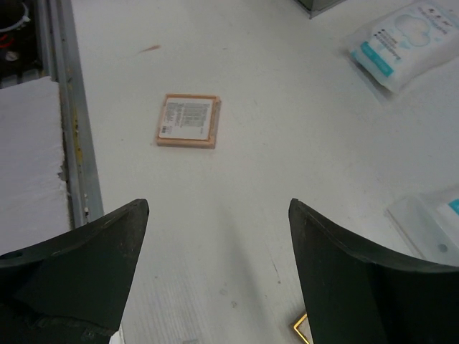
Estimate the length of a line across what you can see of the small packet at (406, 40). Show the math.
True span ≈ 8.3 cm
Edge pixels: (391, 13), (425, 71)
Apparent span = √((425 − 391)² + (71 − 13)²) = 67 px
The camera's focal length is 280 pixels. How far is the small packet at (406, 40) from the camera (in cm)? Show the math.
Distance from the camera = focal length × true span ÷ apparent span = 280 × 8.3 ÷ 67 = 34.7 cm
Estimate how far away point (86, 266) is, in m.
0.087
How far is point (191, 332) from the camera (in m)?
0.258
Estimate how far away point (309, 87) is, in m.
0.361
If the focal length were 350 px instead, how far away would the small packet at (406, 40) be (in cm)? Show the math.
Distance from the camera = focal length × true span ÷ apparent span = 350 × 8.3 ÷ 67 = 43.4 cm
